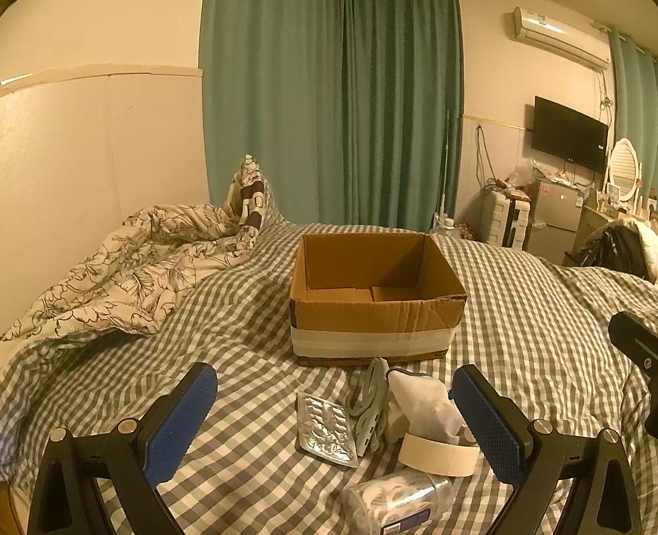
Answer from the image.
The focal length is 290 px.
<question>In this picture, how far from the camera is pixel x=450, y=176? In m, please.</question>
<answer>2.05 m</answer>
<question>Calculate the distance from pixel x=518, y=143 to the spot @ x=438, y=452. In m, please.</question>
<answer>2.29 m</answer>
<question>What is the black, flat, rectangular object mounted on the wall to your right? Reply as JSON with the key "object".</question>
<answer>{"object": "television"}</answer>
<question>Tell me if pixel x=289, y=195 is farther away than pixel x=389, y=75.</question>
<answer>no</answer>
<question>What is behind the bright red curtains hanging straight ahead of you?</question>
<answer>The curtains are green, not red, and what's behind them is hidden.</answer>
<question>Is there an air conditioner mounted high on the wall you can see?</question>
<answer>Yes, a white air conditioner is mounted high on the wall.</answer>
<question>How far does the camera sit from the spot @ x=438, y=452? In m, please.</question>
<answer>0.20 m</answer>
